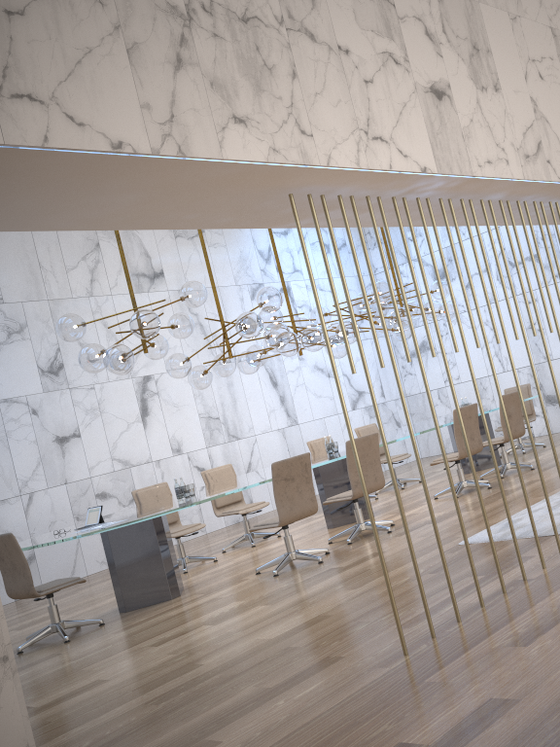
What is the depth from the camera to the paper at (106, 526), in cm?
739.0
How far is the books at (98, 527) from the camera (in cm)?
745.4
